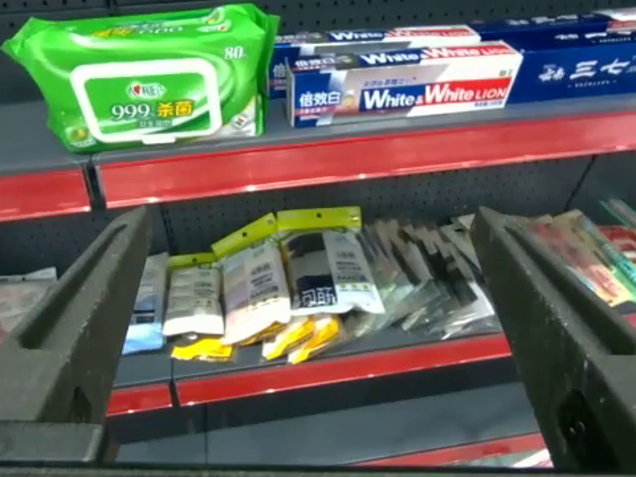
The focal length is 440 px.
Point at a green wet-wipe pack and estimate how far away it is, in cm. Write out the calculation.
Pixel: (146, 73)
Endpoints: (39, 87), (267, 70)
Span in pixels = √((267 − 39)² + (87 − 70)²) = 229 px
Actual span ≈ 18.8 cm
Depth = focal length × actual span ÷ span in pixels = 440 × 18.8 ÷ 229 = 36.1 cm
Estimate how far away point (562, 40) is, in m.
0.446
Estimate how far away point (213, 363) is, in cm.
70.2
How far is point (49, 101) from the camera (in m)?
0.367
